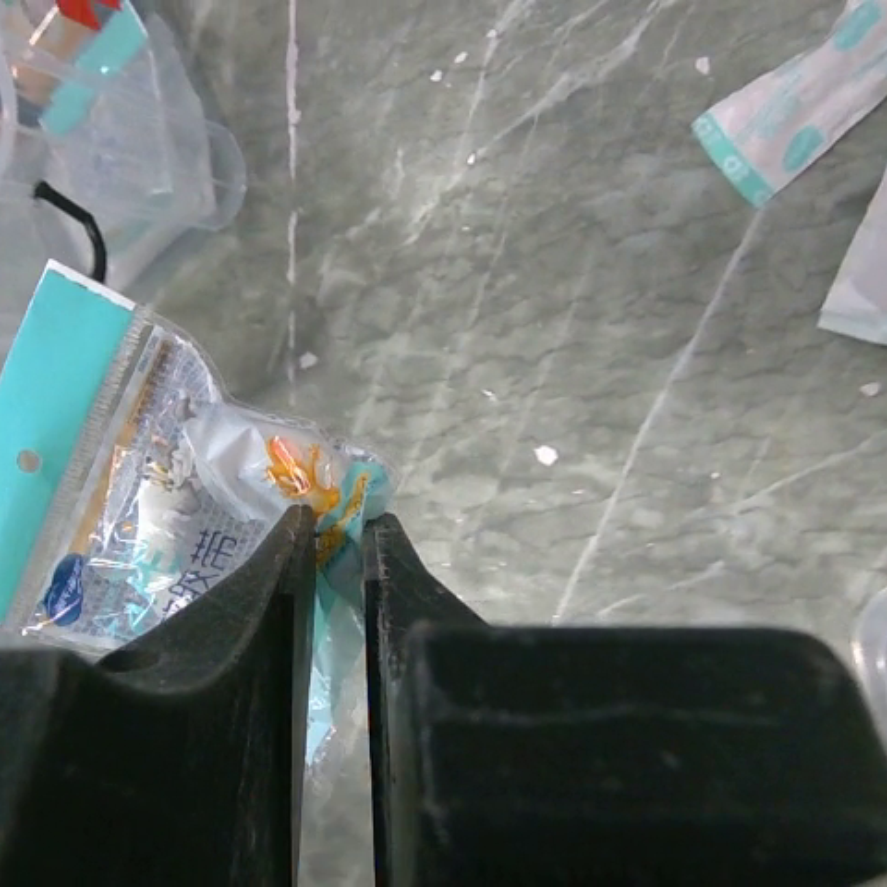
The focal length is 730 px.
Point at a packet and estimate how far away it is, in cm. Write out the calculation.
Location: (769, 130)
Endpoints: (808, 52), (862, 117)
Size in the image = √((862 − 808)² + (117 − 52)²) = 85 px
True size ≈ 2.3 cm
Depth = focal length × true size ÷ size in the image = 730 × 2.3 ÷ 85 = 19.8 cm
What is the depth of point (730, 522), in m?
0.225
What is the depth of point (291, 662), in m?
0.101
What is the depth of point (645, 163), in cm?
23.0
